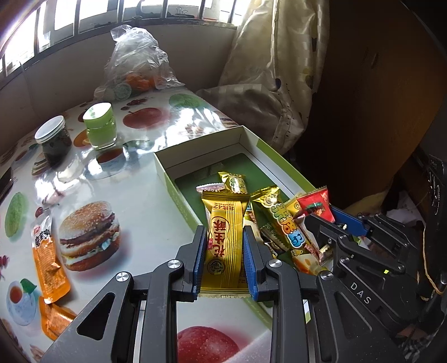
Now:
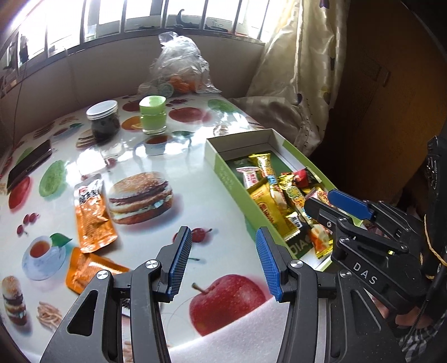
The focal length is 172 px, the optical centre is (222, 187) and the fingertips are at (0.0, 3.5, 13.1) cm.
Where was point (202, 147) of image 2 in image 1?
[153, 162]
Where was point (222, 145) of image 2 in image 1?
[175, 157]
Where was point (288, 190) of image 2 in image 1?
[273, 208]
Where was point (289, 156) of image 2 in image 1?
[265, 159]
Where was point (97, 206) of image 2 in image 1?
[50, 250]
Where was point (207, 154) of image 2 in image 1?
[159, 171]
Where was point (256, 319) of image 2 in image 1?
out of view
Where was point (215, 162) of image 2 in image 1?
[166, 183]
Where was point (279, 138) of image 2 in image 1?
[252, 137]
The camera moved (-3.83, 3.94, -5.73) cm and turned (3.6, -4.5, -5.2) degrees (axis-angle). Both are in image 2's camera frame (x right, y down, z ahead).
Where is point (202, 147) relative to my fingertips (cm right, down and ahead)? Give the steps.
Same point in image 1: (153, 162)
Lens distortion: too large to triangulate
Estimated depth ~ 30.0 cm
Right of the camera = (x - centre x) * depth / focal length = (202 - 222) * 30.0 / 172 = -3.5 cm
Down from the camera = (y - centre y) * depth / focal length = (147 - 187) * 30.0 / 172 = -7.0 cm
From the fingertips = (right, down, depth) - fingertips = (-3.5, -7.0, 30.0) - (0.0, 3.5, 13.1) = (-3.5, -10.5, 16.9) cm
Between the fingers? no
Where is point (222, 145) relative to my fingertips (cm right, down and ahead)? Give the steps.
Same point in image 1: (175, 157)
Lens distortion: small
Corrected for the turn = (175, 157) rotated by (-3.6, 4.5, 5.2) degrees = (192, 165)
Disparity in x = 192 - 222 = -30 px
Pixels from centre = 192 - 222 = -30 px
Depth = (focal length * move right - pixels from centre * move ahead) / disparity = (172 * (-3.83) - (-30) * (-5.73)) / (-30) = (-658.76 - 171.9) / (-30) = -830.66 / (-30) = 27.7 cm
Right of the camera ~ 0.1 cm
Down from the camera ~ -6.9 cm
From the fingertips = (right, down, depth) - fingertips = (0.1, -6.9, 27.7) - (0.0, 3.5, 13.1) = (0.1, -10.4, 14.6) cm
Between the fingers? no
